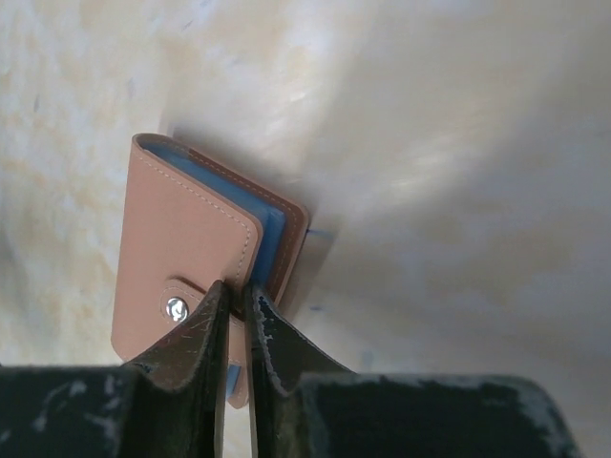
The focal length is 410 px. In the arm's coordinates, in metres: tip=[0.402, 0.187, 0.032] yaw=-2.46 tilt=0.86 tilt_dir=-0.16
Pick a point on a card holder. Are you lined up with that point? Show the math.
Card holder: pixel (214, 229)
Where the gripper would land if lowered straight down: (264, 275)
Offset right in the image: about -0.005 m
Offset up in the image: about 0.022 m
Image right, in the arm's axes = (cos(yaw), sin(yaw)) = (cos(-2.46), sin(-2.46)) = (-0.777, -0.630)
Image up, in the arm's axes = (-sin(yaw), cos(yaw)) = (0.630, -0.777)
Move = offset right * image right + offset up * image up = -0.005 * (-0.777, -0.630) + 0.022 * (0.630, -0.777) = (0.018, -0.014) m
Goal = tip + move = (0.402, 0.187) + (0.018, -0.014) = (0.420, 0.173) m
Length of the move = sqrt(0.018^2 + (-0.014)^2) = 0.023 m
Lined up (within 0.02 m)? 0.023 >= 0.02, so no
